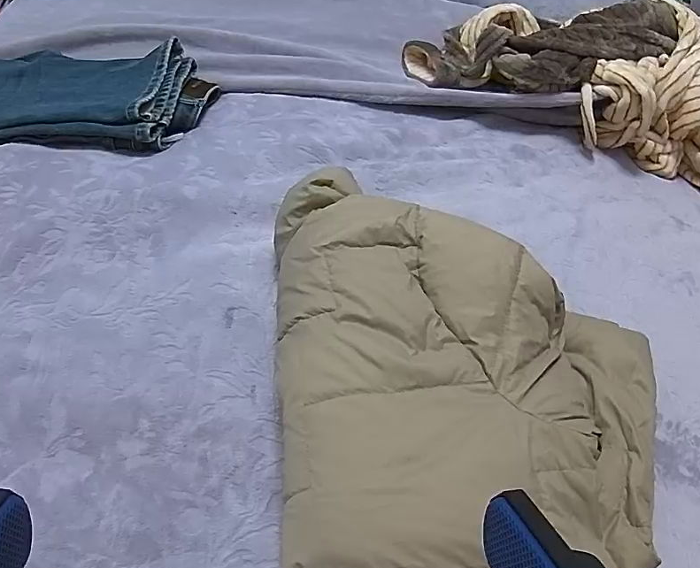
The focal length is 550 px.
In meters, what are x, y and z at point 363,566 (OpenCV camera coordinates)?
(0.013, 0.164, 0.291)

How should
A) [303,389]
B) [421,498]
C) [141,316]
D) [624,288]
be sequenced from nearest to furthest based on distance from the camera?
[421,498] → [303,389] → [141,316] → [624,288]

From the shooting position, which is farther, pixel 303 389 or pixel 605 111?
pixel 605 111

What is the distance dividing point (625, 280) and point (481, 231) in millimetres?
292

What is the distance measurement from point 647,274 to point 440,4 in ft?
2.368

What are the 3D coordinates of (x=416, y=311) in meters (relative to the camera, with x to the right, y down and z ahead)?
(0.048, 0.019, 0.391)

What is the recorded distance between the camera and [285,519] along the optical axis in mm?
332

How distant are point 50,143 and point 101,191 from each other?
0.564ft

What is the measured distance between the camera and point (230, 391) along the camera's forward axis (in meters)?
0.446

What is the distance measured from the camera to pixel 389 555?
0.954ft

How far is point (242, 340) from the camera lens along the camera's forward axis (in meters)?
0.479

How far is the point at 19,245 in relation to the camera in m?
0.517

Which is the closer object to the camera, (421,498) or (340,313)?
(421,498)

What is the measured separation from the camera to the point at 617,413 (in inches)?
15.16

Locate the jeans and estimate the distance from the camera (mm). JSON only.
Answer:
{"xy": [64, 100], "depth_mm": 689}

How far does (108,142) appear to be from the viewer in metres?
0.655

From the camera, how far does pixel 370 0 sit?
1.032 meters

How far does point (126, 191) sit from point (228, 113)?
23.1cm
